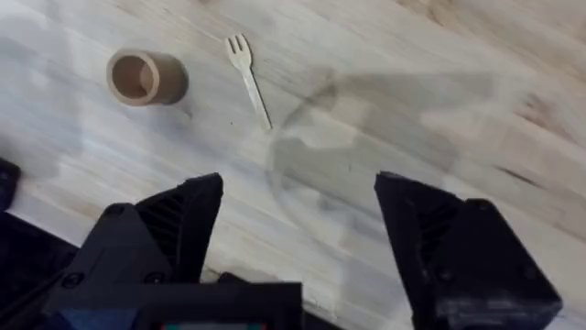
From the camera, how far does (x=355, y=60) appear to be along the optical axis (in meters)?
0.372

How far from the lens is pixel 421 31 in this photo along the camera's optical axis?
36.1cm

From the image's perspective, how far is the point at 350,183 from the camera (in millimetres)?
403

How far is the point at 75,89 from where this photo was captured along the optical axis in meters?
0.407

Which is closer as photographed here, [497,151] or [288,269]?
[497,151]

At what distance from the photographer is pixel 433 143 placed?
385 millimetres

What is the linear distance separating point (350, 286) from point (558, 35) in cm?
36.9

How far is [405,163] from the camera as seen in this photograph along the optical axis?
1.287 ft

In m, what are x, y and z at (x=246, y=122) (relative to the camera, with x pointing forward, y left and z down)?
(0.398, 0.060, -0.045)

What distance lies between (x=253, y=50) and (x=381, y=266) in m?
0.305

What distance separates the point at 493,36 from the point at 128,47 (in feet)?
1.334

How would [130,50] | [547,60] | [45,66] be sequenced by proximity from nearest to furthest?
[130,50] → [547,60] → [45,66]

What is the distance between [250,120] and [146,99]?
11.4 centimetres

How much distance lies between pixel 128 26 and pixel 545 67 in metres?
0.464

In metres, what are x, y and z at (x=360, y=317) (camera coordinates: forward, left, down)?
(0.443, -0.084, 0.208)

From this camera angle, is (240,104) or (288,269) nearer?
(240,104)

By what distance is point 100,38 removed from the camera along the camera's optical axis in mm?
391

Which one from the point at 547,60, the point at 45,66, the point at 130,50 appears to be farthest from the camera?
the point at 45,66

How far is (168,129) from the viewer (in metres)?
0.408

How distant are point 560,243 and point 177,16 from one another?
0.520 meters

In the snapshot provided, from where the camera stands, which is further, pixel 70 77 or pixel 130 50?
pixel 70 77

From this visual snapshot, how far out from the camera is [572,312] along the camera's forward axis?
0.415 m

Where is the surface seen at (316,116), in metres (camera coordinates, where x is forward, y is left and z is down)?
(0.389, -0.023, -0.050)
